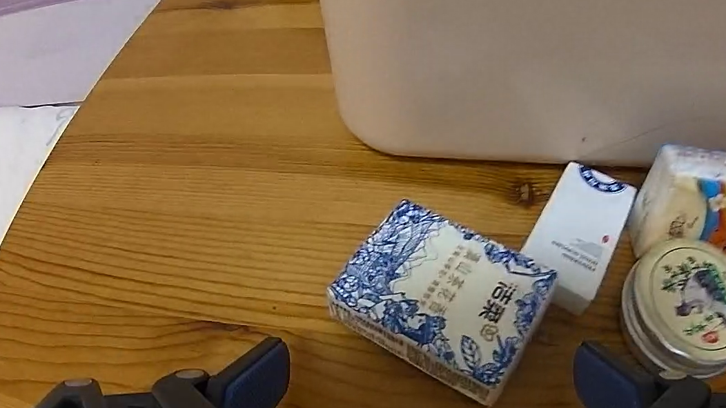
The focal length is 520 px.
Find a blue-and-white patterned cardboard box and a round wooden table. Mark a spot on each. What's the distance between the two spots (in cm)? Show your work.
Blue-and-white patterned cardboard box: pixel (442, 302), depth ≈ 15.9 cm
Round wooden table: pixel (171, 188), depth ≈ 21.2 cm
Difference across the image ≈ 12.8 cm
Depth difference = 21.2 − 15.9 = 5.3 cm
Distance = √(difference across the image² + depth difference²) = √(12.8² + 5.3²) = 13.9 cm
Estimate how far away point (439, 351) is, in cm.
15.1
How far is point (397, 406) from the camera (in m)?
0.161
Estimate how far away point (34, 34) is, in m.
0.523
